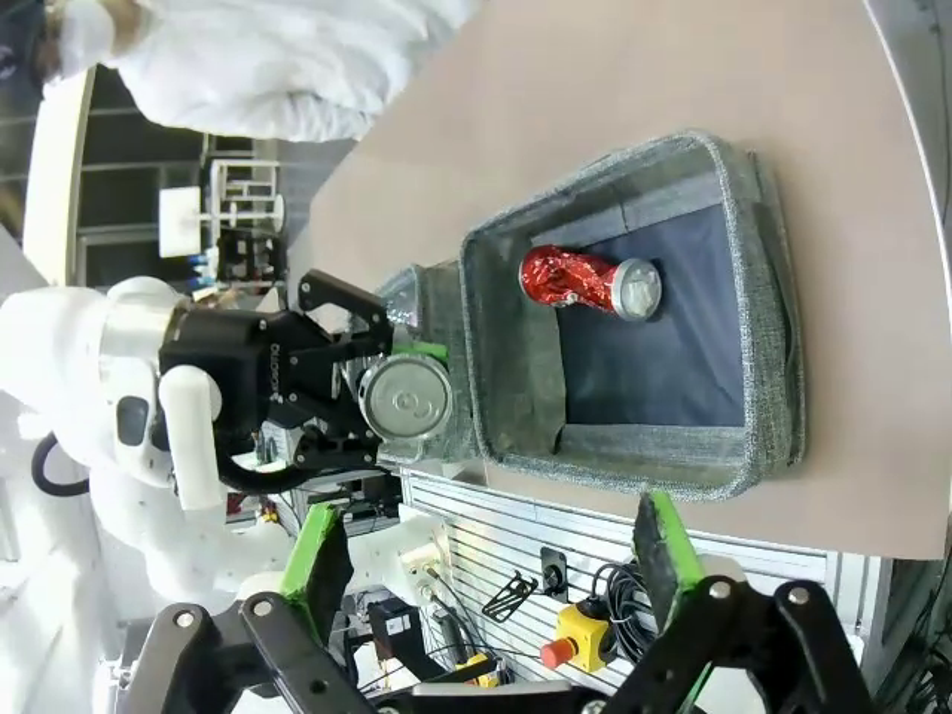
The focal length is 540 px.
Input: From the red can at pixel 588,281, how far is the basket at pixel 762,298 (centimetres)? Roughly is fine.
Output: 16cm
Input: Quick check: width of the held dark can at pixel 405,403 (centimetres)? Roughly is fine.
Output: 6cm
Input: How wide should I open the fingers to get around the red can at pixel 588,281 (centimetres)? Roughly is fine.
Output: 4cm
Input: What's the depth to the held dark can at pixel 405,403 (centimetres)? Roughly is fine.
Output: 34cm
